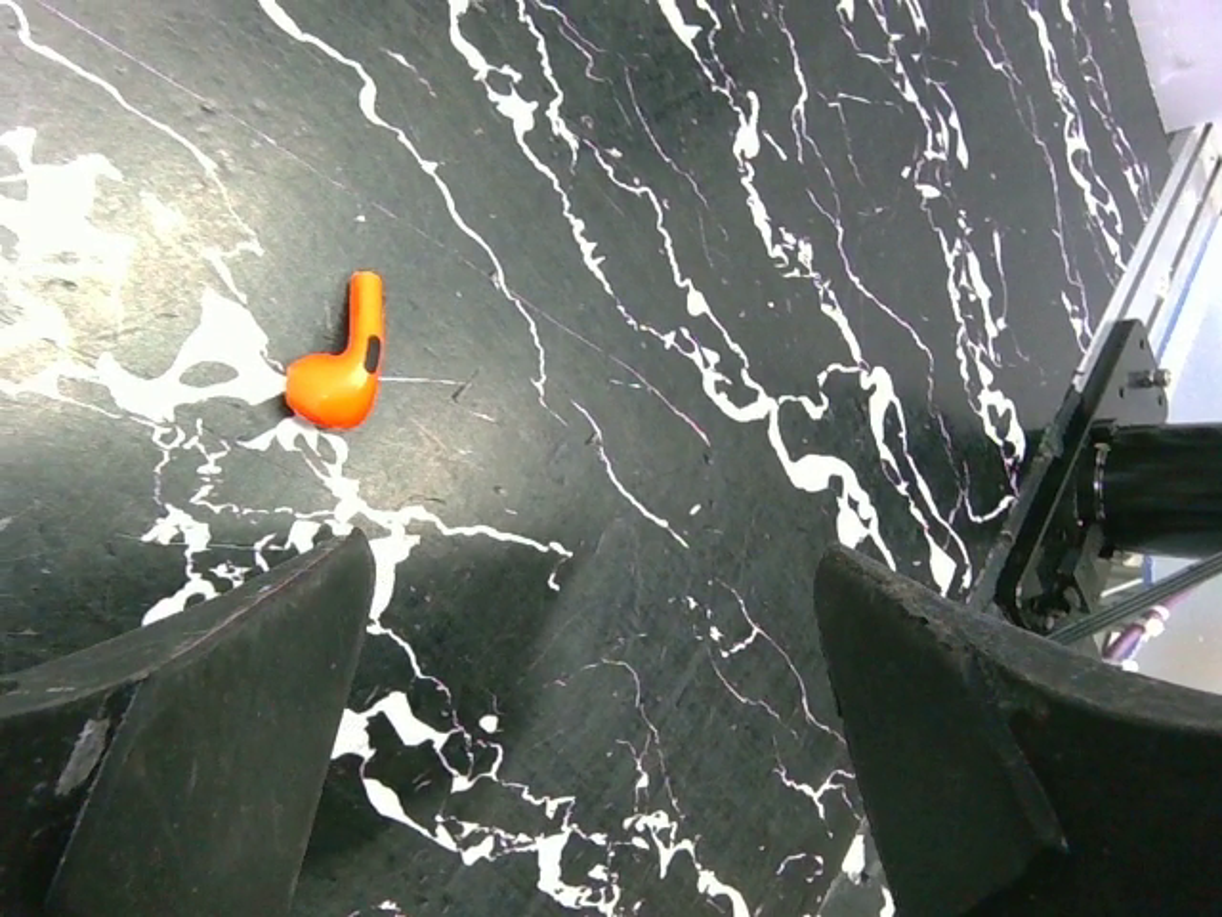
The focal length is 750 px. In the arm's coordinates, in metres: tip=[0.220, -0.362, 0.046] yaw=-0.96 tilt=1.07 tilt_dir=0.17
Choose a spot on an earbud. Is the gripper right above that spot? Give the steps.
Earbud: at (333, 386)
Spot straight below the gripper: (508, 550)
Error right in the picture ≈ -0.045 m
Error up in the picture ≈ 0.032 m
Picture right, in the arm's axes = (cos(yaw), sin(yaw)) = (cos(-0.96), sin(-0.96)) = (0.574, -0.819)
Picture up, in the arm's axes = (-sin(yaw), cos(yaw)) = (0.819, 0.574)
Move = error right · picture right + error up · picture up = -0.045 · (0.574, -0.819) + 0.032 · (0.819, 0.574) = (0.000, 0.055) m
Target = tip + move = (0.220, -0.362) + (0.000, 0.055) = (0.220, -0.307) m
Distance to move = √(0.000² + 0.055²) = 0.055 m
Lined up (within 0.02 m)? 0.055 ≥ 0.02, so no
